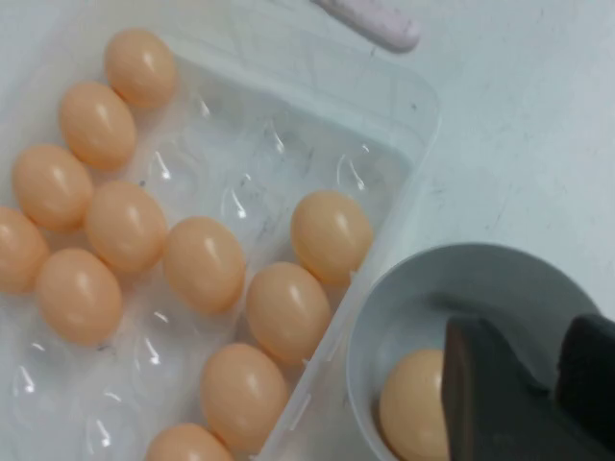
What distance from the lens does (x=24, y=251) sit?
0.33m

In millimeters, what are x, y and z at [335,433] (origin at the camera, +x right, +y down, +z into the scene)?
(14, 105, 312)

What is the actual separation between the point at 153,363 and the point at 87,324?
0.05 metres

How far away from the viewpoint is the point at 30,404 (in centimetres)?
34.6

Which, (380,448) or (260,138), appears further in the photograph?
(260,138)

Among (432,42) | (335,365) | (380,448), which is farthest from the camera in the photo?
(432,42)

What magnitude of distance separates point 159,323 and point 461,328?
0.877ft

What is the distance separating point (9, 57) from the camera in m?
0.45

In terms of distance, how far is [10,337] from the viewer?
0.36m

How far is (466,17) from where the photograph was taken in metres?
0.40

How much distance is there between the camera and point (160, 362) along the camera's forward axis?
338 mm

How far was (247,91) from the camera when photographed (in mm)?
400

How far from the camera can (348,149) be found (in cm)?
37.2

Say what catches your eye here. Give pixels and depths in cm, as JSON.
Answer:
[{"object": "egg", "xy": [410, 409], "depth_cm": 26.5}]

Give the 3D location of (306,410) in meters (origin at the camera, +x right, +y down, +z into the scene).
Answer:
(-0.002, 0.093, 0.313)

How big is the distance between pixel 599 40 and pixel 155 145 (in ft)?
0.97

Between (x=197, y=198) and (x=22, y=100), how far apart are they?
0.15 meters

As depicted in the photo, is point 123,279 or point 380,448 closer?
point 380,448
